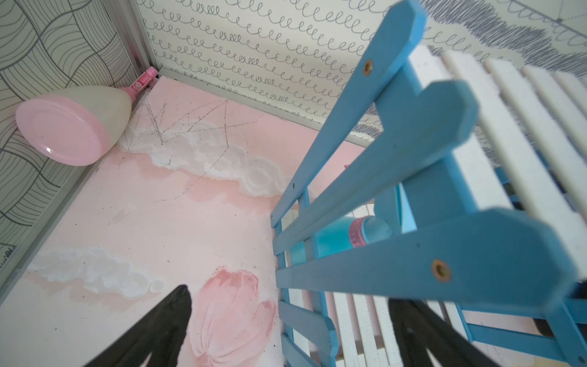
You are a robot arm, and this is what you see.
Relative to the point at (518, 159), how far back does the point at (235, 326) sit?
About 18.5 cm
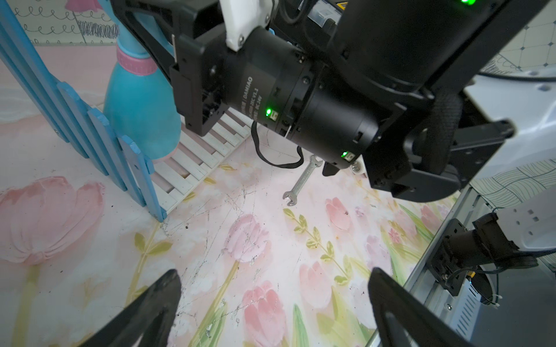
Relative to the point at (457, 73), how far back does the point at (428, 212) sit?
About 39.9 cm
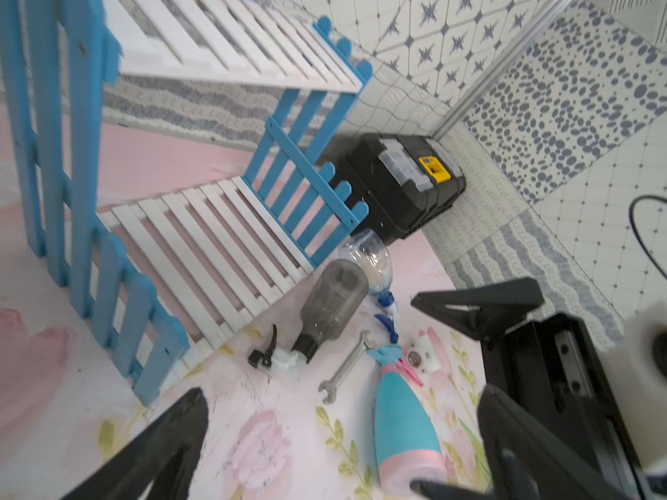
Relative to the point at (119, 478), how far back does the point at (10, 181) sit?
About 26.6 cm
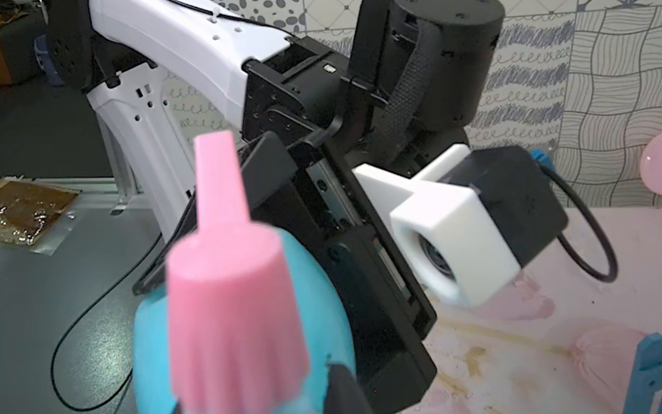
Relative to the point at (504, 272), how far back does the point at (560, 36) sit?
About 52.0 cm
